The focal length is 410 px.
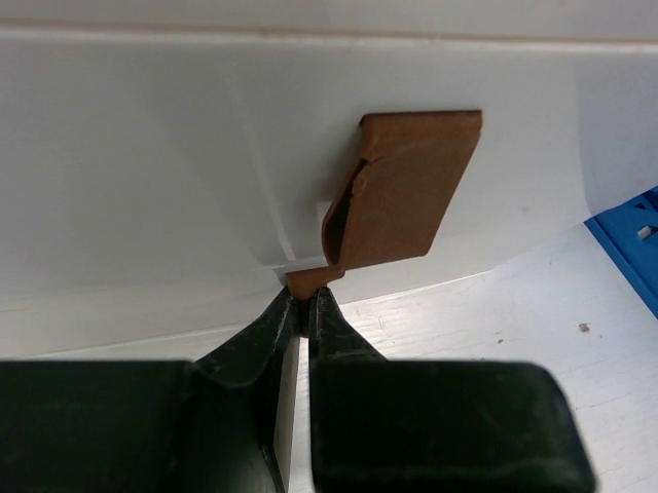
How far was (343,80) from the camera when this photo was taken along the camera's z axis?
0.060 meters

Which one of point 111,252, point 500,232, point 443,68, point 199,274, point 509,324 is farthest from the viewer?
point 509,324

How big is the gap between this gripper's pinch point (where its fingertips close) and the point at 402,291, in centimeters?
7.1

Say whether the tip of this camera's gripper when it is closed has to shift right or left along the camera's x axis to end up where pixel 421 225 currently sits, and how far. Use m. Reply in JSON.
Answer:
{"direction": "right", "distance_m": 0.028}

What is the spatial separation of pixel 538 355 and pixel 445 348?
0.175ft

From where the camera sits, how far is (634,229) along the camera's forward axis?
22.9 centimetres

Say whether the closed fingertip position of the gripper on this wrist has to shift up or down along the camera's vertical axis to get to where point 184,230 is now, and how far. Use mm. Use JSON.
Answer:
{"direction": "up", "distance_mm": 21}

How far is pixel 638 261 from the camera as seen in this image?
9.23 inches

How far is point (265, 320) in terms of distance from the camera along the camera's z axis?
0.348ft

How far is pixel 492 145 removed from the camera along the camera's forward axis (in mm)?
89

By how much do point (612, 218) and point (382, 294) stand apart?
0.501 feet

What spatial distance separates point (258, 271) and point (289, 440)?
2.04 inches

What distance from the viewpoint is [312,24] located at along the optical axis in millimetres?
51

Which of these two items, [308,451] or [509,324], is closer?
[308,451]

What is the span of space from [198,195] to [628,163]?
0.125 meters

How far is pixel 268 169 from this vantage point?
0.076m

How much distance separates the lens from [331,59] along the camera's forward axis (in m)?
0.056

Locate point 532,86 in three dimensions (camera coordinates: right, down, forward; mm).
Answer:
(39, -30, 73)

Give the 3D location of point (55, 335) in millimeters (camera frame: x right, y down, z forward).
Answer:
(-93, 30, 139)

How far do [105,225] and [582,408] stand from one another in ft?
0.762

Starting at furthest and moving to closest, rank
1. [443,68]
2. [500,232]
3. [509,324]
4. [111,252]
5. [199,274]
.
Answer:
[509,324], [500,232], [199,274], [111,252], [443,68]

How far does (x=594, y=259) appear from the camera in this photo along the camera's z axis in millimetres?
241

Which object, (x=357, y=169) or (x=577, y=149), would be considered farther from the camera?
(x=577, y=149)

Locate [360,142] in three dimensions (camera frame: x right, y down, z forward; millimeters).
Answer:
(7, -20, 73)

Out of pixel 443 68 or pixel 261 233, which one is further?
pixel 261 233

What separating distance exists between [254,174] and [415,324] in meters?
0.146

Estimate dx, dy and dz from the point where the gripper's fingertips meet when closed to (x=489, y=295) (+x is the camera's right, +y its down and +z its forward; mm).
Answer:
(96, 7, 66)
